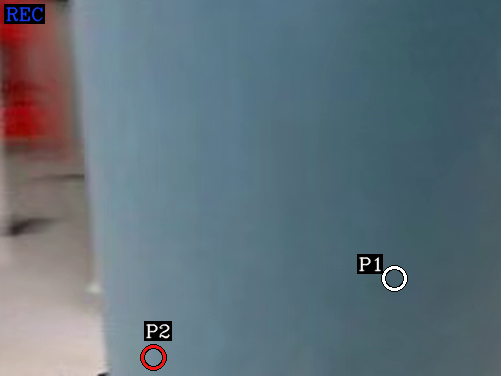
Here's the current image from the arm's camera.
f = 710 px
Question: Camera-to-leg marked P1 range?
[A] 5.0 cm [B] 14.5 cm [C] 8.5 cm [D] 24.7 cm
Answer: [A] 5.0 cm

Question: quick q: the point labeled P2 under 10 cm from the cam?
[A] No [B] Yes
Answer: [B] Yes

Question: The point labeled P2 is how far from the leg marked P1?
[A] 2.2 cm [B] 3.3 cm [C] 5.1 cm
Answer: [A] 2.2 cm

